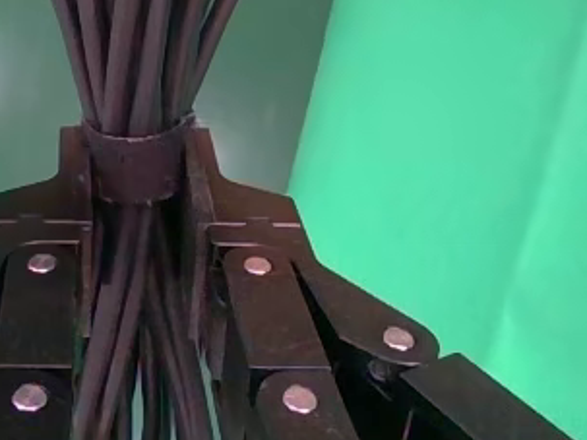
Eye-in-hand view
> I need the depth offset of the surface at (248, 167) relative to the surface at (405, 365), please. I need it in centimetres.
34.4 centimetres
